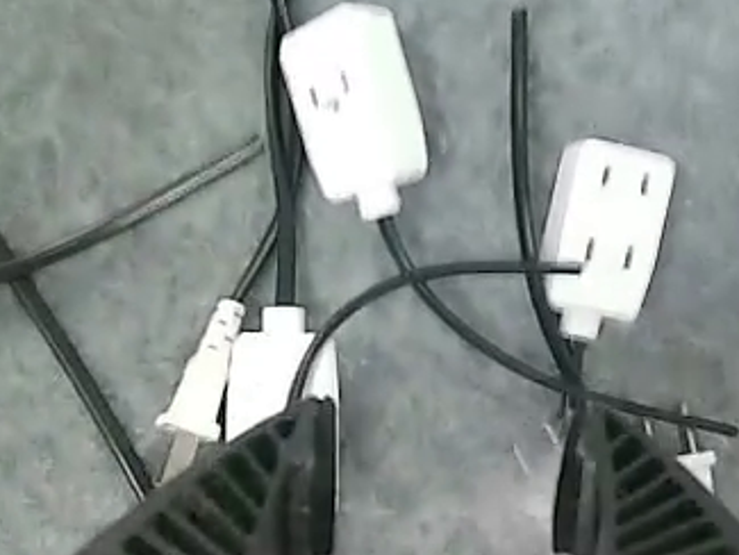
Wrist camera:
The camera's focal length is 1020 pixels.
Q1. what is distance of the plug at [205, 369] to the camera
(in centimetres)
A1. 27.4

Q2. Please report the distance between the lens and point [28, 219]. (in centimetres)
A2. 28.8

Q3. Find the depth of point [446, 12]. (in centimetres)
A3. 31.6

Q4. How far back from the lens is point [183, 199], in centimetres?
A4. 29.5

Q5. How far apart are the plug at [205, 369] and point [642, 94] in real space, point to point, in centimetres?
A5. 16.1

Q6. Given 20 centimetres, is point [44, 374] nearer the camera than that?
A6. Nope.

